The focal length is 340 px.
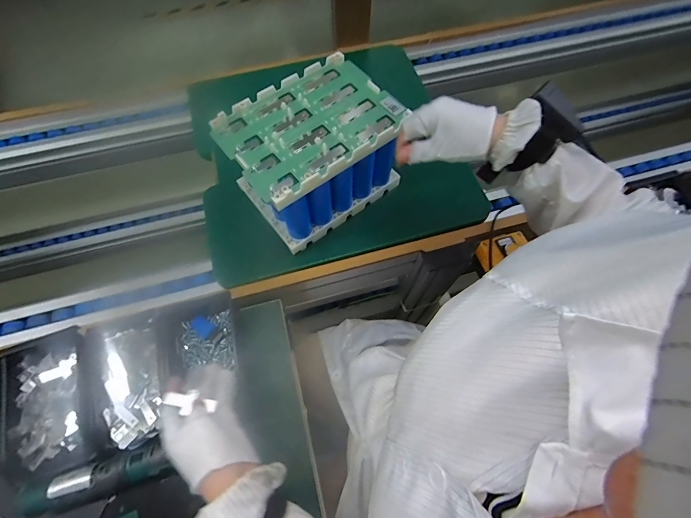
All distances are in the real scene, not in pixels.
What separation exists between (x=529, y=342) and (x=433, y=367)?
3.61 inches

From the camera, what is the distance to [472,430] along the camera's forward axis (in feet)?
0.83

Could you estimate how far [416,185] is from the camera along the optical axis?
1.949 feet

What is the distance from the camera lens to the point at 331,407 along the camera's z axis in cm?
55.8

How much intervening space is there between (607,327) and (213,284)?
1.703 ft

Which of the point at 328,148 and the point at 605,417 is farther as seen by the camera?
the point at 328,148

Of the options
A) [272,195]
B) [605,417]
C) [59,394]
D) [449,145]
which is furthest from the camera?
[59,394]

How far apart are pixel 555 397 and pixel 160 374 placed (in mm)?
486

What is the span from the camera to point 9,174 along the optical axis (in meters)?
0.78

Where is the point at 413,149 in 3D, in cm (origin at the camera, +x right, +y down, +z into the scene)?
(8.0, -12.9, 39.6)

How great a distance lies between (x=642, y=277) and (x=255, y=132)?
0.46 metres

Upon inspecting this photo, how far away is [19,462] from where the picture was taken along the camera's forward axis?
430 mm

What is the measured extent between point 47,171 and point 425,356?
97.1cm

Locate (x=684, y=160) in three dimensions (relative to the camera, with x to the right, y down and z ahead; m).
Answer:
(0.655, -0.191, 0.650)

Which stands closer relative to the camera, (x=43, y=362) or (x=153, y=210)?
(x=43, y=362)

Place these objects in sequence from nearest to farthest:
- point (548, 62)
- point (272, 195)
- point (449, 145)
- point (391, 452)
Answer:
point (391, 452) < point (449, 145) < point (272, 195) < point (548, 62)

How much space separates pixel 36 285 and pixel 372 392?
1108mm

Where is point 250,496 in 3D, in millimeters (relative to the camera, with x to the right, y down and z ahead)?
(-89, 222, 314)

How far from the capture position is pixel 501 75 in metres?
0.84

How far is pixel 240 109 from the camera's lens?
1.601 ft

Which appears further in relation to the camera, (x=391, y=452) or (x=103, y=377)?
(x=103, y=377)

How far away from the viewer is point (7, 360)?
467mm

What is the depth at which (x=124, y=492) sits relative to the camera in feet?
1.50
